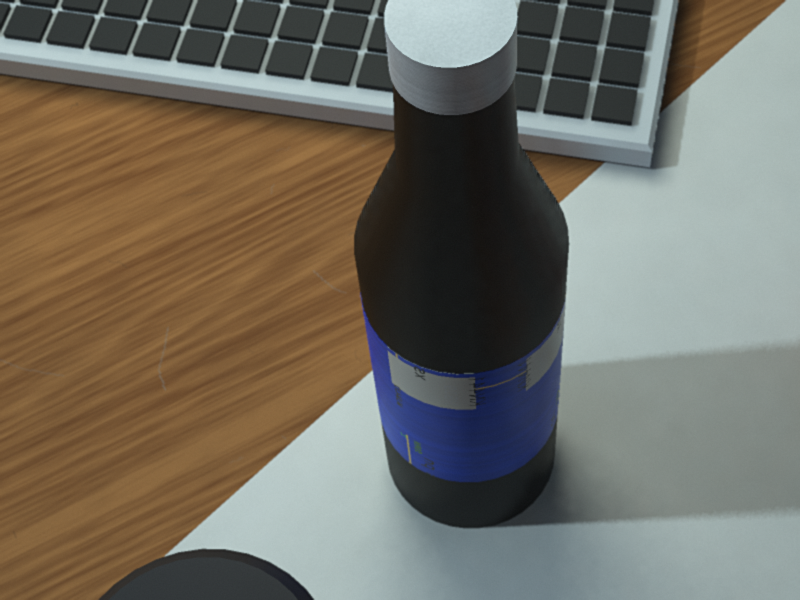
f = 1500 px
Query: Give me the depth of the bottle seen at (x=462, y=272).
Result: approximately 390 mm
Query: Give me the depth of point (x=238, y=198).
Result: approximately 599 mm
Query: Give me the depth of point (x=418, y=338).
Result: approximately 411 mm
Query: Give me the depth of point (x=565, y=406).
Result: approximately 543 mm
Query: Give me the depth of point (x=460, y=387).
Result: approximately 430 mm
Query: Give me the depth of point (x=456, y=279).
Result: approximately 391 mm
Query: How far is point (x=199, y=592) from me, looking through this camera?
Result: approximately 400 mm
